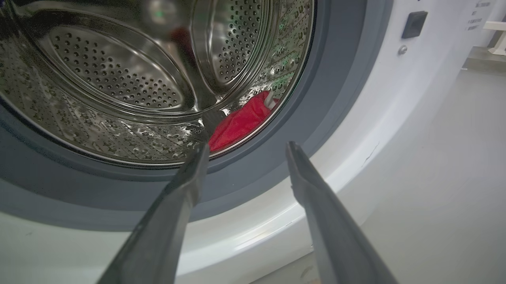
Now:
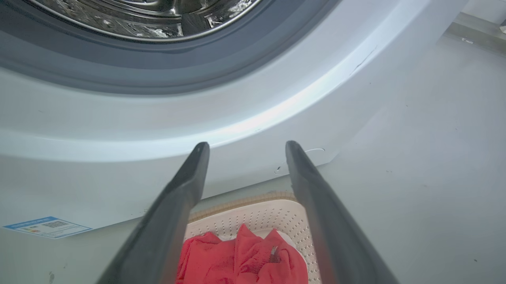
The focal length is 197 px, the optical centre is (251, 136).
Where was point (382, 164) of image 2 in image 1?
[419, 208]
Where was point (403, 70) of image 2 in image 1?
[417, 137]
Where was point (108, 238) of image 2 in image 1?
out of view
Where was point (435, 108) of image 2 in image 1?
[453, 134]
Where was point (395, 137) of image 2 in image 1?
[424, 174]
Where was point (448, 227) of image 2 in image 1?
out of view
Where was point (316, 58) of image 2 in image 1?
[334, 150]
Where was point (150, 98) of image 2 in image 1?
[194, 217]
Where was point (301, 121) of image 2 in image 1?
hidden
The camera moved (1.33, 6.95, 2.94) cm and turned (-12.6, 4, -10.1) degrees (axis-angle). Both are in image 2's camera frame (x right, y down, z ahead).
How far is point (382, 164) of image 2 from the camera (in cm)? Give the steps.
In image 1: (419, 208)
Lens distortion: too large to triangulate
Depth by eye ≈ 55.6 cm
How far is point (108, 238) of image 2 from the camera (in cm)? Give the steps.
In image 1: out of view, so can't triangulate
Depth by eye ≈ 39.0 cm
